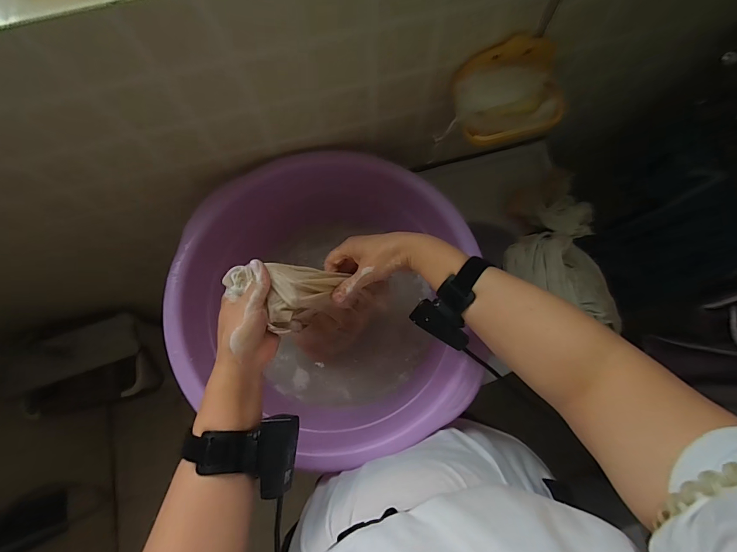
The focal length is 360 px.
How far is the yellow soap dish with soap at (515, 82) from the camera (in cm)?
47.3
